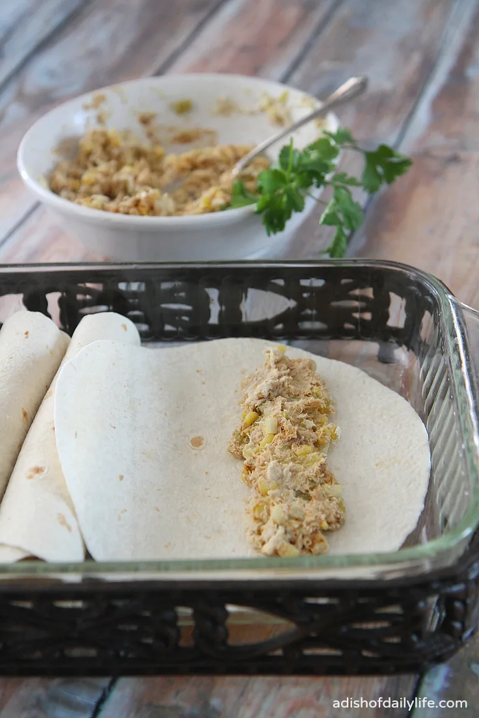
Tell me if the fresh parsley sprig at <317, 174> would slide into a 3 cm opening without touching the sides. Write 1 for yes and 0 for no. 0
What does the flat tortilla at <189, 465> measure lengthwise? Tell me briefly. About 19 cm, I think.
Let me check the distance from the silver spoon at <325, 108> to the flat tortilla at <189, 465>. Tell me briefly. It comes to 32 cm.
